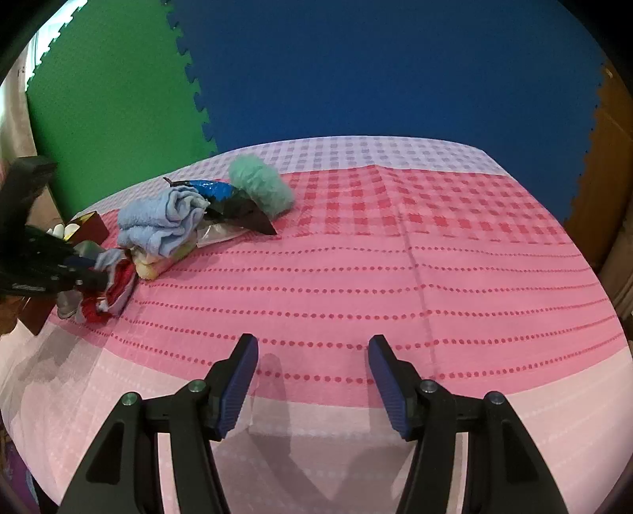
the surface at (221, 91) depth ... 37 centimeters.
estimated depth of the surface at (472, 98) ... 30 centimeters.
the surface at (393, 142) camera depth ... 37 centimeters.
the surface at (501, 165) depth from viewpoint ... 38 centimeters.
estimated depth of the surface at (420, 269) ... 16 centimeters.
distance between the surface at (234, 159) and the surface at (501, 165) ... 56 centimeters.
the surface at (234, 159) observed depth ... 41 centimeters.
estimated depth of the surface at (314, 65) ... 32 centimeters.
